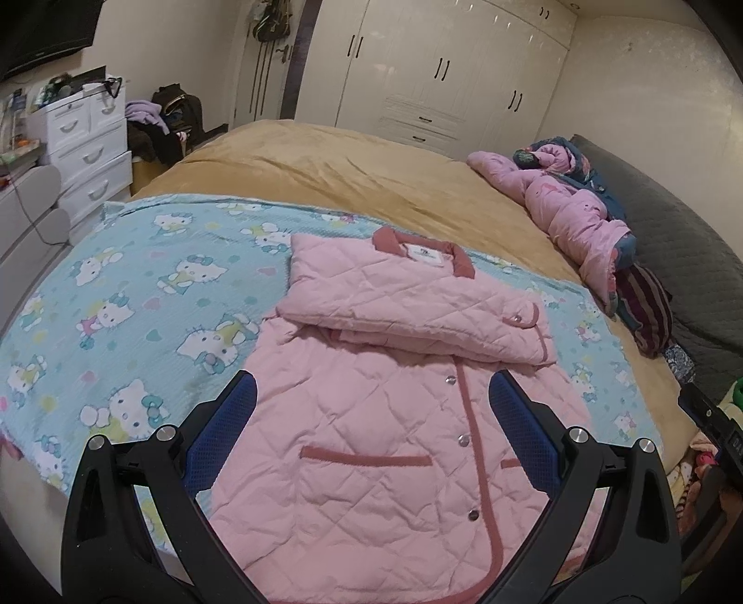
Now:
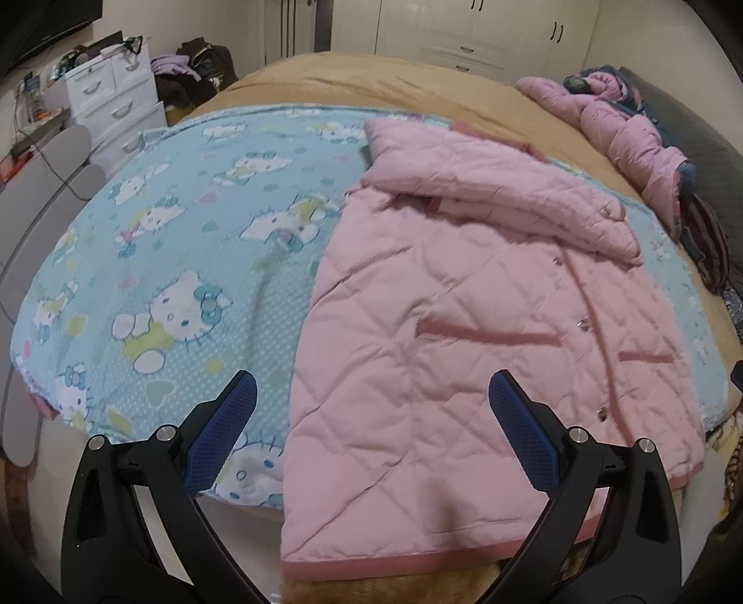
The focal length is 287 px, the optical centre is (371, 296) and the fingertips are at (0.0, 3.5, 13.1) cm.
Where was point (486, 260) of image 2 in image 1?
[372, 391]
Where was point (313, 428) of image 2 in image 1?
[225, 516]
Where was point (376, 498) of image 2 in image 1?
[266, 564]
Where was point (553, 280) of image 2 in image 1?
[438, 402]
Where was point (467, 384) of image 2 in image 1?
[336, 495]
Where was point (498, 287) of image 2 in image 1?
[376, 416]
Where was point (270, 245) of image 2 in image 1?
[198, 369]
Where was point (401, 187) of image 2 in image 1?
[307, 320]
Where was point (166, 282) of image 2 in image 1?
[120, 384]
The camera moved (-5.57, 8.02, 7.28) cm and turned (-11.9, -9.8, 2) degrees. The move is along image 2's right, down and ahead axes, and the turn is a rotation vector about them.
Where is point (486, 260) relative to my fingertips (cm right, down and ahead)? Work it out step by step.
Same point in image 1: (372, 391)
Lens distortion: too large to triangulate
Depth ≈ 27.7 cm
Right of the camera ≈ 11.9 cm
Down from the camera ≈ -3.6 cm
From the fingertips = (right, down, depth) - fingertips = (11.9, -3.6, 27.7) - (0.0, 3.5, 13.1) = (11.9, -7.1, 14.6) cm
Between the fingers? no
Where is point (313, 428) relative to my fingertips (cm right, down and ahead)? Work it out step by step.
Same point in image 1: (225, 516)
Lens distortion: too large to triangulate
Depth ≈ 16.6 cm
Right of the camera ≈ -3.7 cm
Down from the camera ≈ 8.4 cm
From the fingertips = (right, down, depth) - fingertips = (-3.7, 8.4, 16.6) - (0.0, 3.5, 13.1) = (-3.7, 4.9, 3.5) cm
Between the fingers? no
